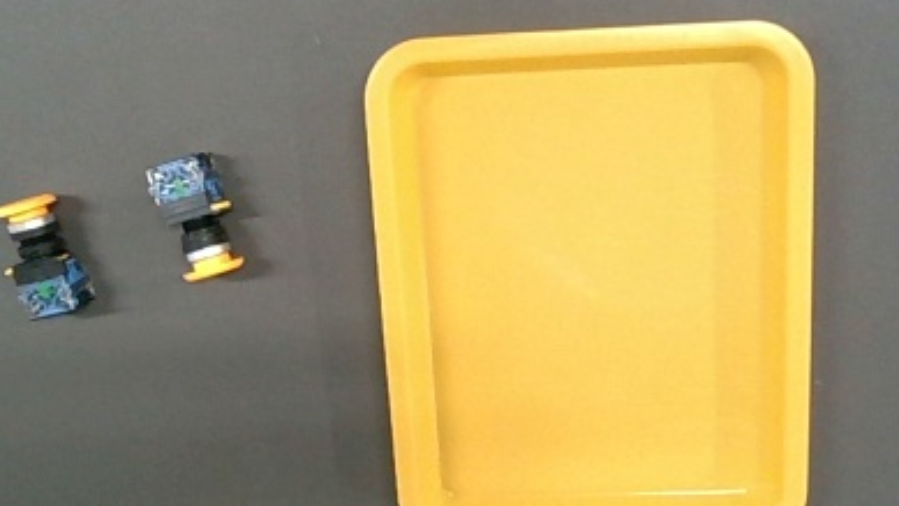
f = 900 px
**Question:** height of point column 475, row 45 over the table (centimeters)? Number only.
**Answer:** 2.9

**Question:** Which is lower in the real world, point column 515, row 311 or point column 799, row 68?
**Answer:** point column 515, row 311

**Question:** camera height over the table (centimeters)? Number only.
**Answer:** 56.8

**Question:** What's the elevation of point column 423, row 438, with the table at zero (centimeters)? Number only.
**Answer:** 1.6

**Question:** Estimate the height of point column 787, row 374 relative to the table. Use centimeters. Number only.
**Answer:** 2.4

